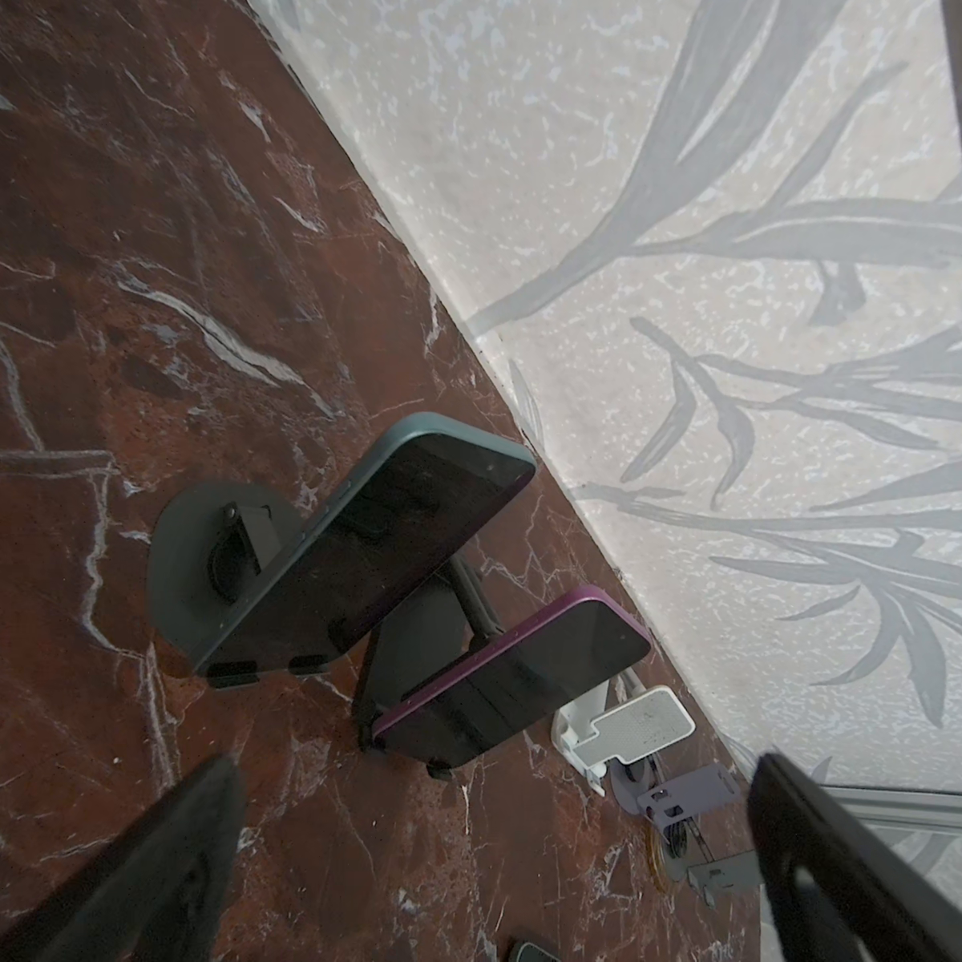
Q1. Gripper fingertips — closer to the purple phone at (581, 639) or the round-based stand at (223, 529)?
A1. The purple phone.

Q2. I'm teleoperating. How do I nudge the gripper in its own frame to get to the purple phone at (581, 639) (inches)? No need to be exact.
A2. The hand-frame displacement from the fingertips to the purple phone at (581, 639) is 2 inches right, 4 inches down and 6 inches forward.

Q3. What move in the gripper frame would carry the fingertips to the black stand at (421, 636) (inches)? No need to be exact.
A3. Using the gripper's own axes, the move from the fingertips to the black stand at (421, 636) is 2 inches left, 6 inches down and 8 inches forward.

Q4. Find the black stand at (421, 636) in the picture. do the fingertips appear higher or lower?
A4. The fingertips are lower in the picture.

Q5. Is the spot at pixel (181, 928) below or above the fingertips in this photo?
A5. In the photo, the spot at pixel (181, 928) is below the fingertips.

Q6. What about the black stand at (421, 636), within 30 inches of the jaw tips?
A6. Yes.

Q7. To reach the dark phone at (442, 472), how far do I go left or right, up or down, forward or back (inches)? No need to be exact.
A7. Left by 1 inch, then up by 0 inches, then forward by 4 inches.

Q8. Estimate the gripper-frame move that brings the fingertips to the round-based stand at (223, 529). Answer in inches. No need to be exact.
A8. In the end effector's own frame, reaching the round-based stand at (223, 529) takes a move of 5 inches left, 2 inches down and 7 inches forward.

